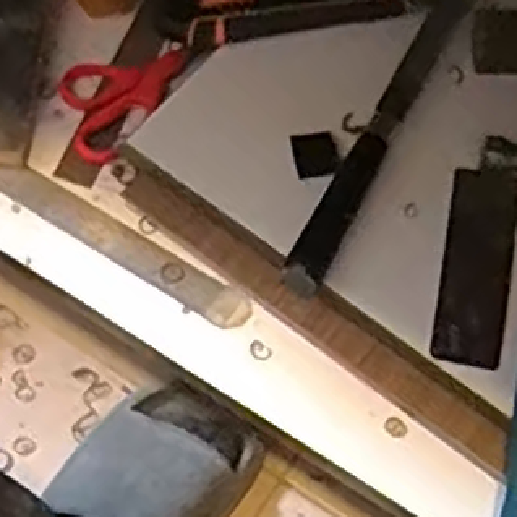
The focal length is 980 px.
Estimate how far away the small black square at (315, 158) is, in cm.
62.5
